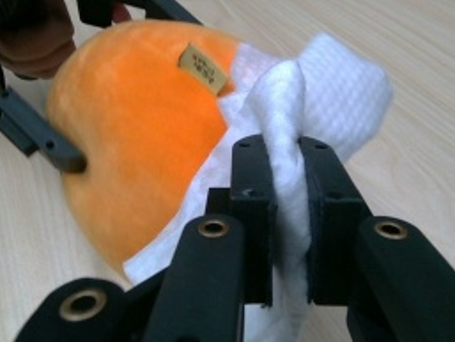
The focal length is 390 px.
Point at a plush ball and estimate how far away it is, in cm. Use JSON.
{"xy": [131, 108], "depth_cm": 13.9}
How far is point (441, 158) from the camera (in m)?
0.239
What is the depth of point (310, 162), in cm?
8.7
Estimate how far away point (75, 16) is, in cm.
38.2
